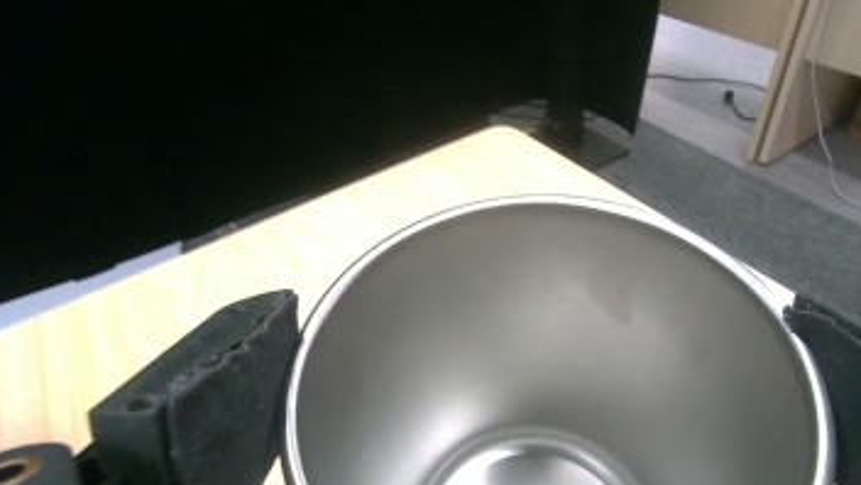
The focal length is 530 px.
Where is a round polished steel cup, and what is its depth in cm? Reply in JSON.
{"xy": [558, 402], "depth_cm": 12.0}
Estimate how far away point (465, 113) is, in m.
1.336
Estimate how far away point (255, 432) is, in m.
0.075
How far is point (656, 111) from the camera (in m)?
1.899
